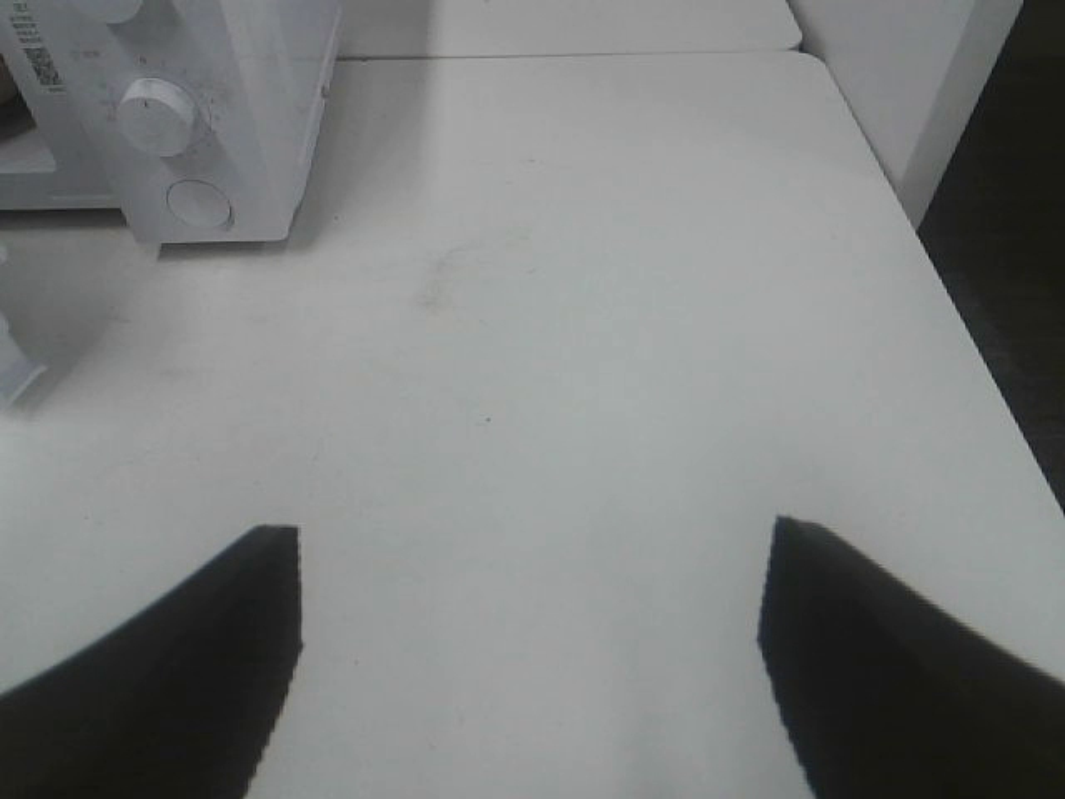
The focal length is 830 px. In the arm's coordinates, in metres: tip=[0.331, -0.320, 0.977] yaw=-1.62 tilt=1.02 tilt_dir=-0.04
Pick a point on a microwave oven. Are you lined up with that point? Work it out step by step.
Microwave oven: pixel (252, 150)
Going straight down, the gripper lands: below the image
Offset right in the image ≈ -0.150 m
Offset up in the image ≈ 0.329 m
Image right, in the arm's axes = (cos(yaw), sin(yaw)) = (cos(-1.62), sin(-1.62)) = (-0.049, -0.999)
Image up, in the arm's axes = (-sin(yaw), cos(yaw)) = (0.999, -0.049)
Move = offset right · image right + offset up · image up = -0.150 · (-0.049, -0.999) + 0.329 · (0.999, -0.049) = (0.336, 0.134) m
Target = tip + move = (0.331, -0.320) + (0.336, 0.134) = (0.667, -0.186) m
Length of the move = √(0.336² + 0.134²) = 0.362 m
Lined up (within 0.02 m)? 0.362 ≥ 0.02, so no
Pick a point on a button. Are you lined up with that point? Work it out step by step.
Button: pixel (202, 203)
Going straight down, the gripper lands: below the image
Offset right in the image ≈ -0.187 m
Offset up in the image ≈ 0.325 m
Image right, in the arm's axes = (cos(yaw), sin(yaw)) = (cos(-1.62), sin(-1.62)) = (-0.049, -0.999)
Image up, in the arm's axes = (-sin(yaw), cos(yaw)) = (0.999, -0.049)
Move = offset right · image right + offset up · image up = -0.187 · (-0.049, -0.999) + 0.325 · (0.999, -0.049) = (0.334, 0.171) m
Target = tip + move = (0.331, -0.320) + (0.334, 0.171) = (0.665, -0.149) m
Length of the move = √(0.334² + 0.171²) = 0.375 m
Lined up (within 0.02 m)? 0.375 ≥ 0.02, so no
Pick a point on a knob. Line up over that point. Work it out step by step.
Knob: pixel (160, 114)
Going straight down, the gripper lands: below the image
Offset right in the image ≈ -0.185 m
Offset up in the image ≈ 0.314 m
Image right, in the arm's axes = (cos(yaw), sin(yaw)) = (cos(-1.62), sin(-1.62)) = (-0.049, -0.999)
Image up, in the arm's axes = (-sin(yaw), cos(yaw)) = (0.999, -0.049)
Move = offset right · image right + offset up · image up = -0.185 · (-0.049, -0.999) + 0.314 · (0.999, -0.049) = (0.323, 0.169) m
Target = tip + move = (0.331, -0.320) + (0.323, 0.169) = (0.654, -0.151) m
Length of the move = √(0.323² + 0.169²) = 0.365 m
Lined up before moving (within 0.02 m)? 0.365 ≥ 0.02, so no
